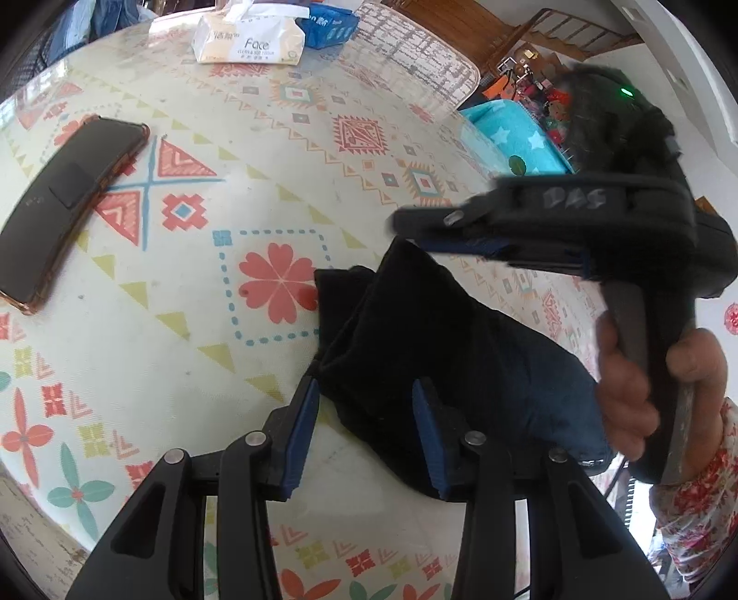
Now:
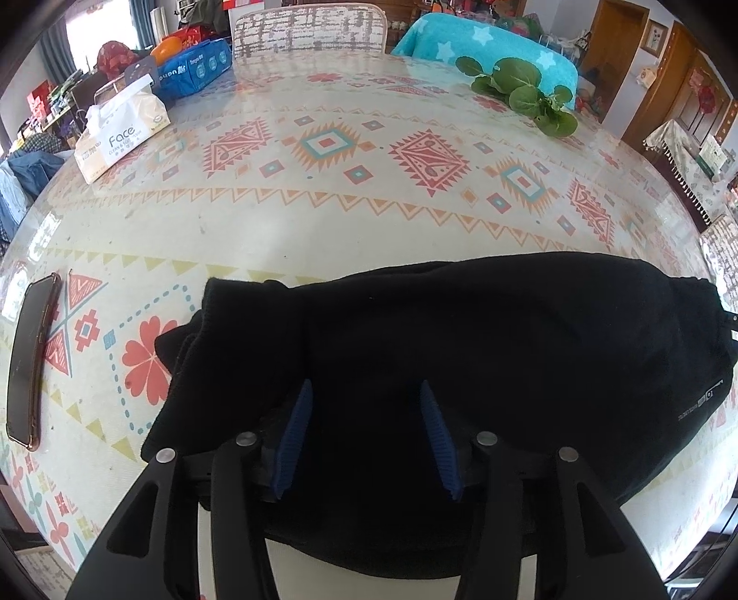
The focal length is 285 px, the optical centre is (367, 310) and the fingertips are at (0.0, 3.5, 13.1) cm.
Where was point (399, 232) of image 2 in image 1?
[459, 278]
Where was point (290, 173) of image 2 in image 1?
[402, 193]
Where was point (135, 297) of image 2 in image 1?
[264, 215]
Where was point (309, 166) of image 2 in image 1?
[414, 196]
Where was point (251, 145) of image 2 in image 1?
[373, 145]
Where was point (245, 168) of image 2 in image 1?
[370, 165]
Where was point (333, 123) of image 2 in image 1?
[428, 167]
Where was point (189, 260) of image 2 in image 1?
[326, 215]
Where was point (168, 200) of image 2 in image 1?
[301, 144]
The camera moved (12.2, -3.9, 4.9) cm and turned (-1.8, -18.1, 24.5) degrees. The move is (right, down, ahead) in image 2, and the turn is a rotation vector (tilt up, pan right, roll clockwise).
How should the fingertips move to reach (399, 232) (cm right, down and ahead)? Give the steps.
Match in image 1: (459, 278)
Lens distortion: small
Without the rotation = (459, 278) rotated by (1.8, 18.1, -24.5) degrees = (542, 201)
Shift in x = 542 − 399 = 143 px
Pixels from centre = 542 − 367 = 175 px
Depth = (focal length × move right − pixels from centre × move ahead) ÷ shift = (285 × 12.2 − 175 × 4.9) ÷ 143 = (3477 − 857.5) ÷ 143 = 2619.5 ÷ 143 = 18.3 cm
Right of the camera = (x − centre x) × depth ÷ focal length = (399 − 367) × 18.3 ÷ 285 = 2.1 cm
Down from the camera = (y − centre y) × depth ÷ focal length = (232 − 310) × 18.3 ÷ 285 = -5.0 cm
From the fingertips = (right, down, depth) − fingertips = (2.1, -5.0, 18.3) − (0.0, 3.5, 13.1) = (2.1, -8.5, 5.2) cm
Between the fingers? no
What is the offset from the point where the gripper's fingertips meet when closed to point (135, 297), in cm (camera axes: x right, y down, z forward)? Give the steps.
Match in image 1: (264, 215)
Lens distortion: too large to triangulate
Depth ≈ 14.5 cm
Right of the camera ≈ -15.6 cm
Down from the camera ≈ -0.9 cm
From the fingertips = (right, down, depth) − fingertips = (-15.6, -0.9, 14.5) − (0.0, 3.5, 13.1) = (-15.6, -4.4, 1.4) cm
Between the fingers? no
